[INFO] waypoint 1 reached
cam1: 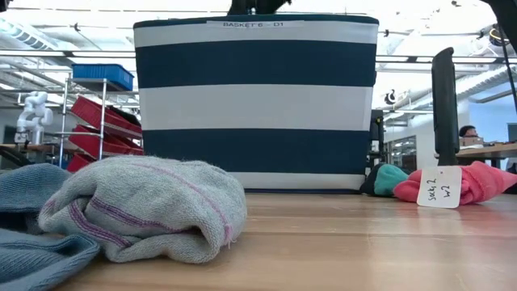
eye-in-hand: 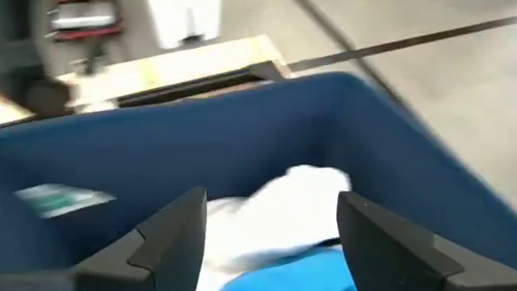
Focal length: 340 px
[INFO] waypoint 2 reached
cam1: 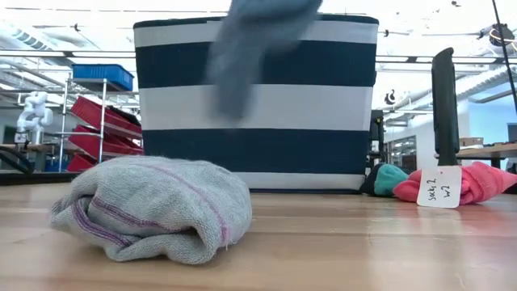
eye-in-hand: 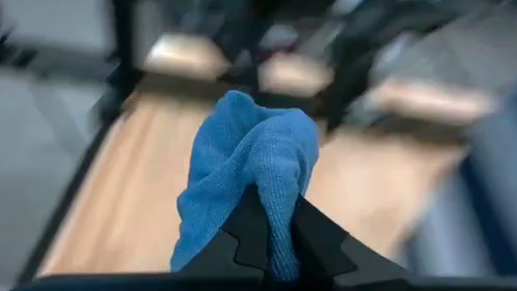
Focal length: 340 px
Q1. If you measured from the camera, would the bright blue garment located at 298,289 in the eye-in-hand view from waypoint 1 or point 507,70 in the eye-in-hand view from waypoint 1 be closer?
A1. Looks like the bright blue garment located at 298,289 in the eye-in-hand view from waypoint 1.

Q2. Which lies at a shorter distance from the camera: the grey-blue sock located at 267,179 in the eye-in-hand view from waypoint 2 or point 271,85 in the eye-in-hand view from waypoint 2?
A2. the grey-blue sock located at 267,179 in the eye-in-hand view from waypoint 2

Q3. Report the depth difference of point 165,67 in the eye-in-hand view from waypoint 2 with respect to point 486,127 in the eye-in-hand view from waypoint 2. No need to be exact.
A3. Point 165,67 in the eye-in-hand view from waypoint 2 is farther by 31 cm.

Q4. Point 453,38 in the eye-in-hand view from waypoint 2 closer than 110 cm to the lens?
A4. No.

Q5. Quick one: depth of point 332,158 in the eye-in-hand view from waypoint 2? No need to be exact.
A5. Around 54 cm.

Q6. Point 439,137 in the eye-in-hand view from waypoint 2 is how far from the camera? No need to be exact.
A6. 62 cm or so.

